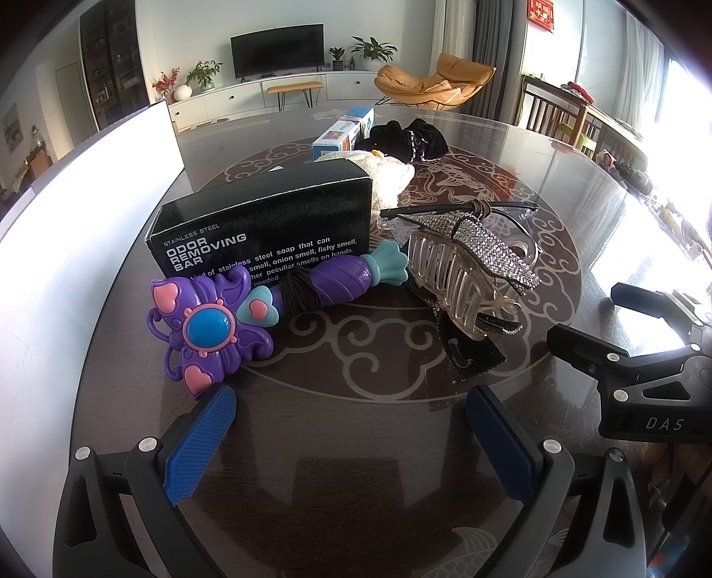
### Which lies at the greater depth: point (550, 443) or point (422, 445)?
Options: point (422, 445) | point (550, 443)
point (422, 445)

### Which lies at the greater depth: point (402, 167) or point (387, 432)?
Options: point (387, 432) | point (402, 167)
point (402, 167)

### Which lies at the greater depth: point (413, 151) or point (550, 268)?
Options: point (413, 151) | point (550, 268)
point (413, 151)

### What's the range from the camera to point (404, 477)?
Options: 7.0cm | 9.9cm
9.9cm

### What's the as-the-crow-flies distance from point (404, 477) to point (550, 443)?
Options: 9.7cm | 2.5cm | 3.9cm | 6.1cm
6.1cm

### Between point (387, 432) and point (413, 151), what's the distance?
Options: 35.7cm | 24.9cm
24.9cm

